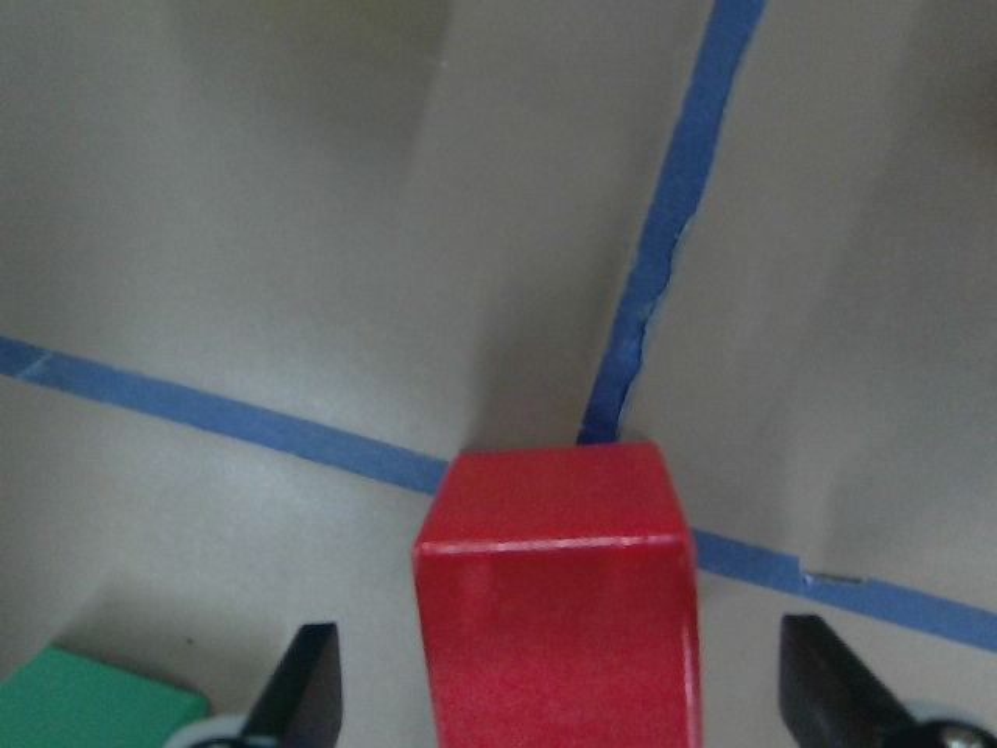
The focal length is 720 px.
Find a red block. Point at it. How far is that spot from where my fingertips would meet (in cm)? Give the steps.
Where the fingertips would meet: pixel (554, 635), depth ~ 16.0 cm
Red block: pixel (553, 610), depth ~ 12.6 cm
Forward = object depth - fingertip depth = 12.6 - 16.0 = -3.4 cm
Right of the fingertips ~ -0.3 cm
Down from the fingertips ~ -1.7 cm
Straight-line distance = sqrt(forward**2 + right**2 + down**2) = sqrt((-3.4)**2 + (-0.3)**2 + (-1.7)**2) = 3.8 cm
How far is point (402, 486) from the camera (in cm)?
17.8
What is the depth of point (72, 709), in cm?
18.2
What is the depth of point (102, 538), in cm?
19.0
